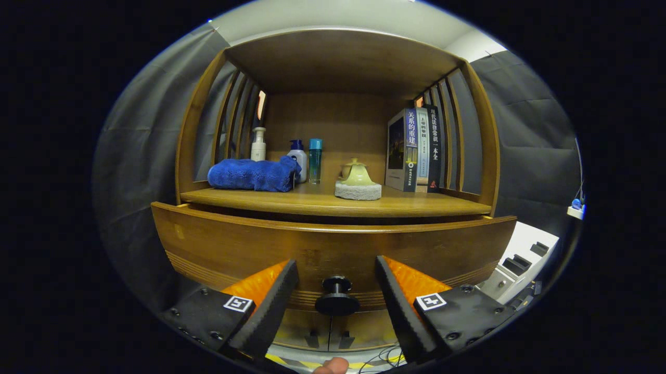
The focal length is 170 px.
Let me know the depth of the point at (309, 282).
Around 15.6 cm.

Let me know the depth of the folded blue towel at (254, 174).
Around 27.4 cm.

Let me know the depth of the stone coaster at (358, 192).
Around 25.0 cm.

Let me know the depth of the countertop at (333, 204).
Around 21.6 cm.

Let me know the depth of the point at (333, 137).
Around 54.0 cm.

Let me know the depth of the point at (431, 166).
Around 36.8 cm.

